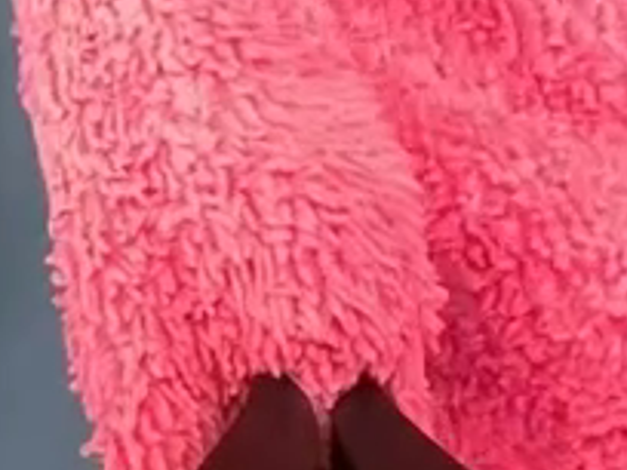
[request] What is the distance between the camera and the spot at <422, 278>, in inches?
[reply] 4.3 in.
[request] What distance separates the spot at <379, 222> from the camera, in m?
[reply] 0.108 m.
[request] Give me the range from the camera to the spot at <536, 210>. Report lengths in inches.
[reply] 5.1 in.
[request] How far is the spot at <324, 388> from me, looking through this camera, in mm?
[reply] 102 mm.
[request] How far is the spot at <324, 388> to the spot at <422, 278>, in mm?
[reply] 17 mm.
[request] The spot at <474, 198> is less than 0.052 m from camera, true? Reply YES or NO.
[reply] NO.
